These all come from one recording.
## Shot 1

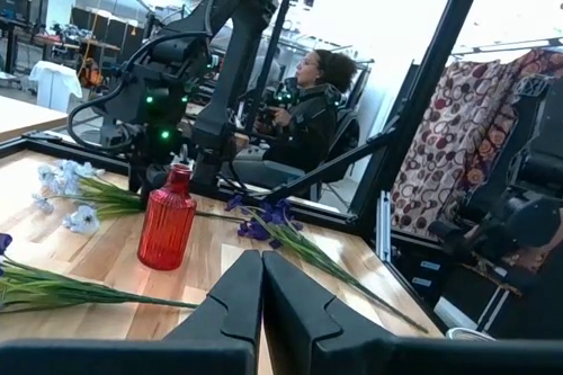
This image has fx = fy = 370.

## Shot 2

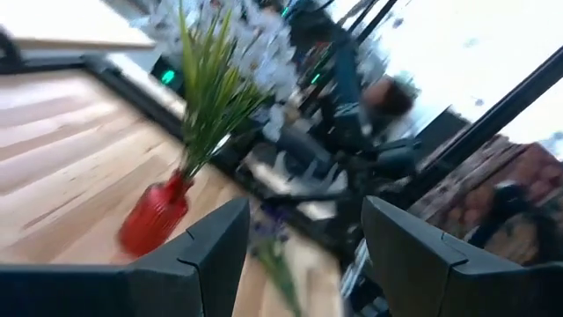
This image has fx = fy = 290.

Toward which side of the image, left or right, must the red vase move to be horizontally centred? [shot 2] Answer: right
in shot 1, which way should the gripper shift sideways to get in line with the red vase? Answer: left
